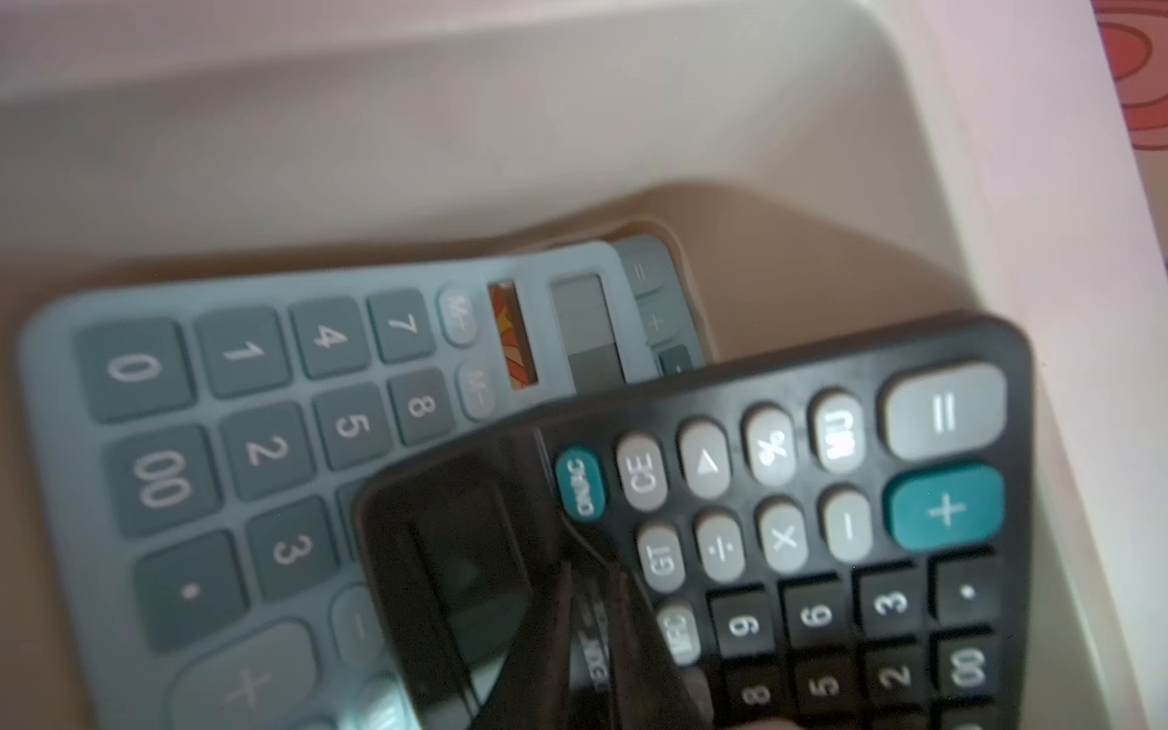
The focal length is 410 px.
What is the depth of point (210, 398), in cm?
8.8
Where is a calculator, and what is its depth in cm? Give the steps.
Position in the image: (805, 490)
Endpoints: (357, 521), (1029, 521)
Apparent span = 1029 - 357 = 672 px
Actual span ≈ 15.2 cm
Depth = focal length × actual span / apparent span = 410 × 15.2 / 672 = 9.3 cm
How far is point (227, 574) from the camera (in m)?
0.085
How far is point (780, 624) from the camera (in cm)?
9.9
